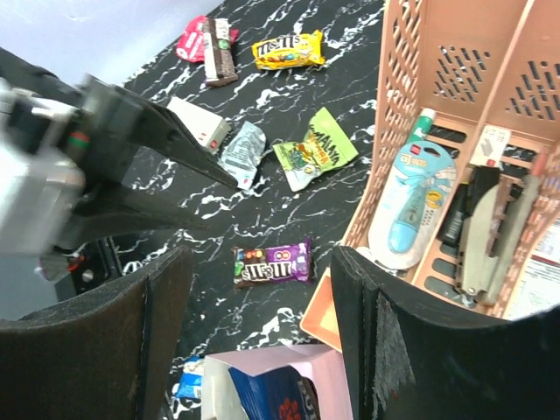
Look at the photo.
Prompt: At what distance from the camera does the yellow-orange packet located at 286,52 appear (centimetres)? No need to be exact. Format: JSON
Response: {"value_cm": 55}

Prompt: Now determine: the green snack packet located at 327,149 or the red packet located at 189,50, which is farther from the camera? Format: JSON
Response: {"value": "red packet"}

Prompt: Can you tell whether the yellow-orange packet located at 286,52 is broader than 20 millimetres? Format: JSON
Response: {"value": true}

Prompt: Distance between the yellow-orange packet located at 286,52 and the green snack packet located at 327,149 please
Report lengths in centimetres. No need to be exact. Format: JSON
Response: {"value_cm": 19}

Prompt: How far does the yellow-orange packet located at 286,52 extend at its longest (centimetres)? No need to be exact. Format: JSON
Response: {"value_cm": 11}

